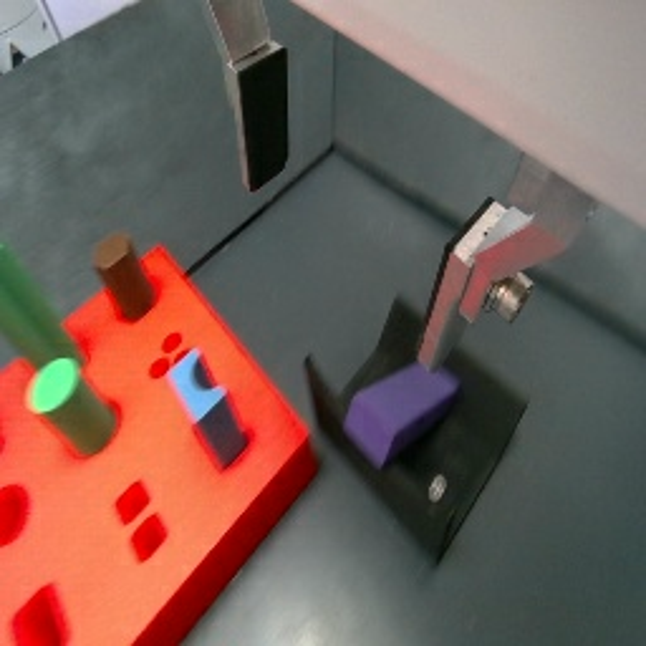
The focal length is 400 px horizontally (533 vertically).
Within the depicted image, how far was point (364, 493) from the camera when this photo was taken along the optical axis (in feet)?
0.995

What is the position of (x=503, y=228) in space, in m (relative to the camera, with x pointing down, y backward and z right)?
(-0.019, -0.099, 0.048)

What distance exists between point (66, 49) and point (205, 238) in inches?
7.42

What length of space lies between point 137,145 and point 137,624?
341 millimetres

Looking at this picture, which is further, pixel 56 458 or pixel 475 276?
pixel 56 458

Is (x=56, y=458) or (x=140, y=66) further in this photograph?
(x=140, y=66)

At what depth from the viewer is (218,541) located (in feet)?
0.818

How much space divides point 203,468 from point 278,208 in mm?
277

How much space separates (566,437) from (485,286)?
258mm

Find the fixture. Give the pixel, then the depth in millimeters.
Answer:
(473, 480), 290 millimeters

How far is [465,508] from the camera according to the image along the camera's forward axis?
28.0 centimetres

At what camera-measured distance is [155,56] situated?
42.1 cm

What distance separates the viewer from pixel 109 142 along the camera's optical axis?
40.3 cm

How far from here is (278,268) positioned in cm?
43.1

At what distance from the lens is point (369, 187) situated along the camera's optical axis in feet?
1.566

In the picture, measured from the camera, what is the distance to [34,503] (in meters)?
0.279

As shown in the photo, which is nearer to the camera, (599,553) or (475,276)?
(475,276)

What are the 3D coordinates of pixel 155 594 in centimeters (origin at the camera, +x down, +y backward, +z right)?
(12.3, -23.9, -9.8)
